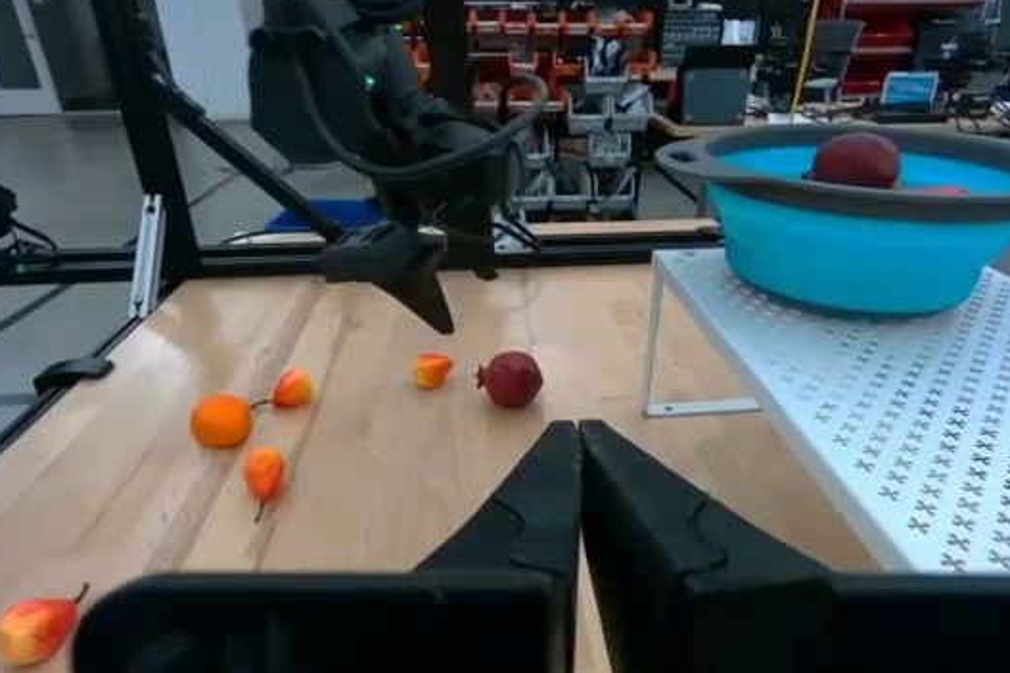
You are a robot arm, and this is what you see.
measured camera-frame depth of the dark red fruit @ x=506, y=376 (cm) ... 50
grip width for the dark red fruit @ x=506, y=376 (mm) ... 47
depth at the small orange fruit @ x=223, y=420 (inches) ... 18
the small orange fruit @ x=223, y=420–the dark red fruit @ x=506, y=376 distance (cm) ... 22
